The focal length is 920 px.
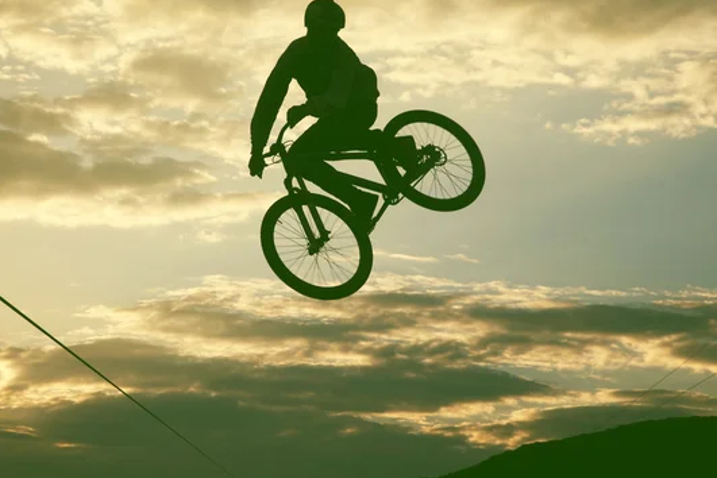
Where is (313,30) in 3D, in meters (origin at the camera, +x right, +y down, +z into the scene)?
(-0.58, -2.70, 11.89)

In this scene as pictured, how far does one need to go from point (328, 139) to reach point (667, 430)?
21517mm

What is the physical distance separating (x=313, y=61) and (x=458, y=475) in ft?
76.6

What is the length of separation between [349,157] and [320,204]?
782mm

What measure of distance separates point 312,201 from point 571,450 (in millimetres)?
20378

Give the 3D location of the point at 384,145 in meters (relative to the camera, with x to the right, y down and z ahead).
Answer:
(0.35, -1.29, 12.65)

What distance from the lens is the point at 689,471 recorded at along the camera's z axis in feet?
89.1

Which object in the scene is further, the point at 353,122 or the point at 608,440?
the point at 608,440

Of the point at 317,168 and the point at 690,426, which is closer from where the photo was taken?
the point at 317,168

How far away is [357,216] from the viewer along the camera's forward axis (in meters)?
12.6

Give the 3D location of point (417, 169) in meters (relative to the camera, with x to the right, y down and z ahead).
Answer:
(0.83, -0.97, 12.76)

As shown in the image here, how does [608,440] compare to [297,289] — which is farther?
[608,440]

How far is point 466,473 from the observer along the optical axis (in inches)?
1266

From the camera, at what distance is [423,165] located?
12827mm

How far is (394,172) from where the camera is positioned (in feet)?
41.7

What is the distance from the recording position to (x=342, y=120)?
40.3 ft

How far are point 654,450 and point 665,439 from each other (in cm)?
64

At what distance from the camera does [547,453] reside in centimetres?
3070

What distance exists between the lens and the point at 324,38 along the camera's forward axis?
11.9 metres

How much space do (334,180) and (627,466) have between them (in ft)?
64.0

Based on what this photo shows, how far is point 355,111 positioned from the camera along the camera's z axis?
40.4 feet
